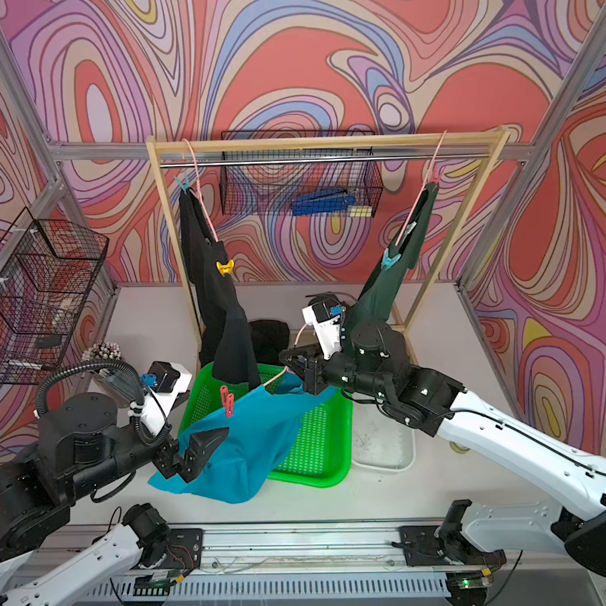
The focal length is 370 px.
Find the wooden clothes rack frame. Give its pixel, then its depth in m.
(156, 146), 0.606 m
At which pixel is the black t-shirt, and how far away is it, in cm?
(230, 346), 68.1 cm
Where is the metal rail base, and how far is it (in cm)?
(270, 565), 74.3 cm
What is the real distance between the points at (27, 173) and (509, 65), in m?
1.098
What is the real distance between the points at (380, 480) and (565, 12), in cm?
102.7
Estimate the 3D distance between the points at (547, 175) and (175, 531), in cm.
118.0
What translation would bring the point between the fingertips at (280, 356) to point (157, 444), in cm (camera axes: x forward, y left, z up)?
-20.4, 16.2, -9.2
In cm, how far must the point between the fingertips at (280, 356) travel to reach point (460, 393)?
29.8
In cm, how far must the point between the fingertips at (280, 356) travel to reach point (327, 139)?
38.4
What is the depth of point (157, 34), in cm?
75.5
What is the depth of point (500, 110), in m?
0.857
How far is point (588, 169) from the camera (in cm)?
77.8
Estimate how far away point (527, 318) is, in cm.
96.2
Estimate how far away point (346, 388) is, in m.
0.584
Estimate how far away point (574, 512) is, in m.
0.430
